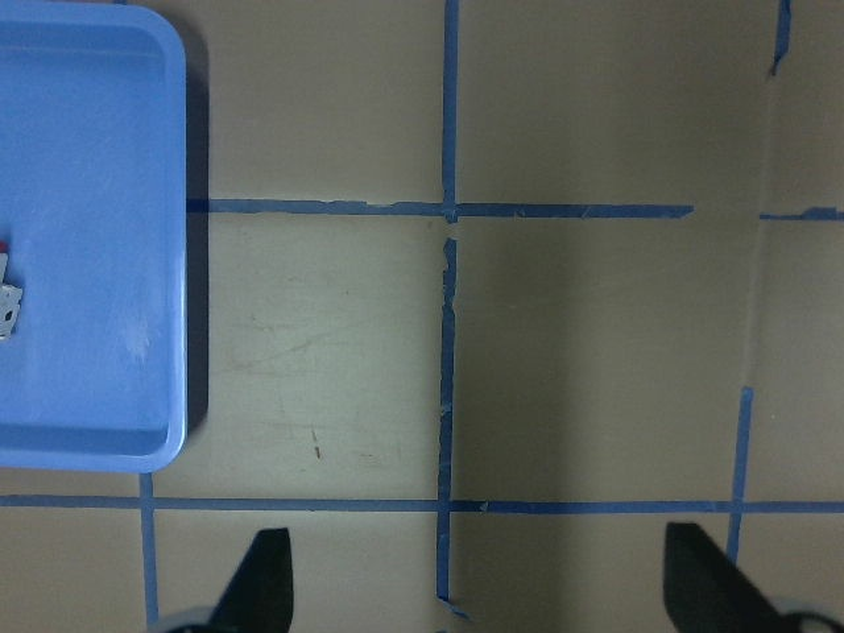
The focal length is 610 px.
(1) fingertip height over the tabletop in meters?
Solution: Approx. 0.318 m.
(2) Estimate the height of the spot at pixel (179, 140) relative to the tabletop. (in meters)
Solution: Approx. 0.027 m.
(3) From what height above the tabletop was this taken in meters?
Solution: Approx. 0.468 m.
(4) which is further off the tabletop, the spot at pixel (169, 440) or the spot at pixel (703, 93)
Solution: The spot at pixel (169, 440).
